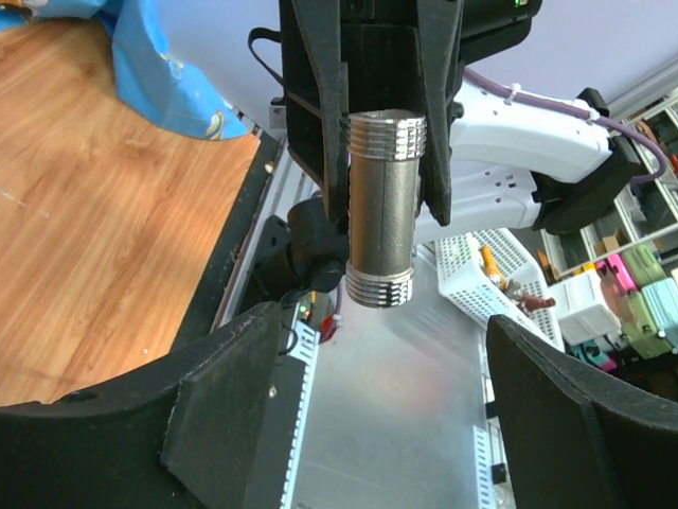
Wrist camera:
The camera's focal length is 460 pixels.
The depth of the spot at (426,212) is 44.6 cm.
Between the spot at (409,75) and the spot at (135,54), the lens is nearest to the spot at (409,75).
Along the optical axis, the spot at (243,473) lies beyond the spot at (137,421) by 4.7 cm.
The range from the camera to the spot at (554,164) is 38.8 cm.
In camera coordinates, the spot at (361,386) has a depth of 59.7 cm.
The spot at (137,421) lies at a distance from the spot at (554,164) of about 40.3 cm.
